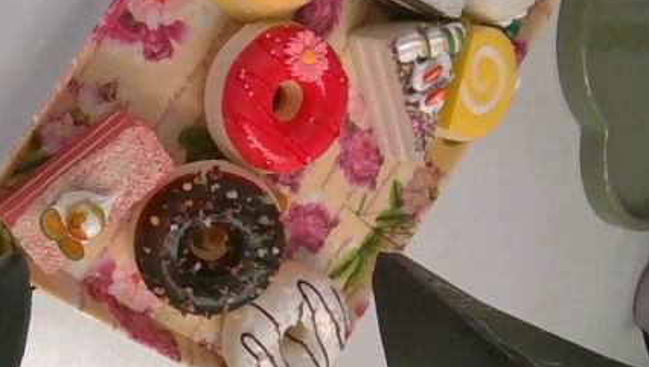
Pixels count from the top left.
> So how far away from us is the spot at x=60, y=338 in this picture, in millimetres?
Roughly 280 millimetres.
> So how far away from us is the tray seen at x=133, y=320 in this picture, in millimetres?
Roughly 293 millimetres.
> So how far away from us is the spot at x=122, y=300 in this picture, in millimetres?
Roughly 293 millimetres.
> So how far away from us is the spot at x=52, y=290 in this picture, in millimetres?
Roughly 257 millimetres.
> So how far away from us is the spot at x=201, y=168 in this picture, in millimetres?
Roughly 272 millimetres.
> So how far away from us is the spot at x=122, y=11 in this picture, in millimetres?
Roughly 260 millimetres.
